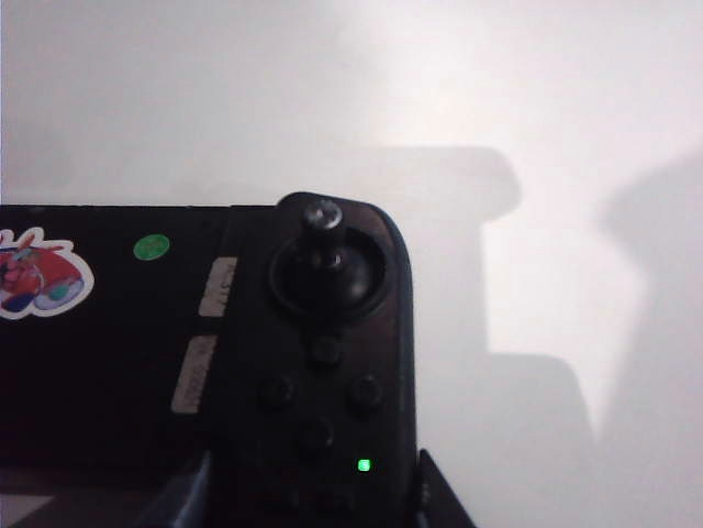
Query: left or right of the gripper, the reddish sticker?
A: right
B: left
Result: B
Query: Estimate how much forward motion is left before the fingertips draw level with the reddish sticker.
A: 2.0 inches
B: 3.7 inches
C: 0.6 inches
D: 1.1 inches
Result: A
